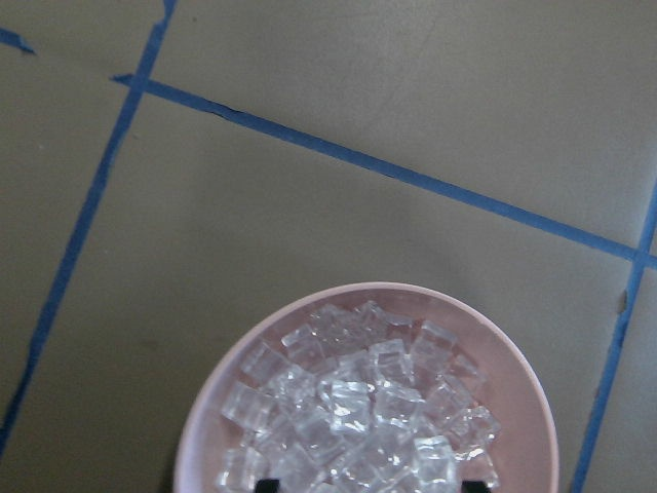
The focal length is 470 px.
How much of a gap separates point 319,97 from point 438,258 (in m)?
0.149

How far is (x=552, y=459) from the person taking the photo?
0.258 metres

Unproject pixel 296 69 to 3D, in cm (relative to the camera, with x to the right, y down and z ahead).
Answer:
(-2.5, -13.0, 35.1)

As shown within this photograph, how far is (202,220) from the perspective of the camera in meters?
0.338

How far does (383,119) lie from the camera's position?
1.169 ft

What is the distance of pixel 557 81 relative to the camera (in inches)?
14.72

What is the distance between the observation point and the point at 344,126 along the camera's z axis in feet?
1.157

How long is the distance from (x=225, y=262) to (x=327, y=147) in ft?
0.369

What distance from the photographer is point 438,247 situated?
1.169 feet

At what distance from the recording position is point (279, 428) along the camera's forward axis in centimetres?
28.8

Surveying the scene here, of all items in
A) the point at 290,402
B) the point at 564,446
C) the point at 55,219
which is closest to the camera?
the point at 290,402

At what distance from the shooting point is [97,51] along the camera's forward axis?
0.335 m

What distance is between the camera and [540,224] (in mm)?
366

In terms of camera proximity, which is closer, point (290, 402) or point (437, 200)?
point (290, 402)

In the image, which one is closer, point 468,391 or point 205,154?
point 468,391

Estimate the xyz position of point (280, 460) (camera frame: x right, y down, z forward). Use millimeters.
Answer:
(-29, 127, 280)

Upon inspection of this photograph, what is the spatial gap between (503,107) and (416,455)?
0.855ft

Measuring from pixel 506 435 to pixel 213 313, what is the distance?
8.19 inches

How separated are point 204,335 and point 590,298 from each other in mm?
293

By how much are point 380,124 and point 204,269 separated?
0.167m

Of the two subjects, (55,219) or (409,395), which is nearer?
(409,395)

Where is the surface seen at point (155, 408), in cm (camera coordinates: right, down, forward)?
(-12.0, 11.3, 32.8)

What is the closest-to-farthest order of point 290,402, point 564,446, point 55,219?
point 290,402
point 55,219
point 564,446
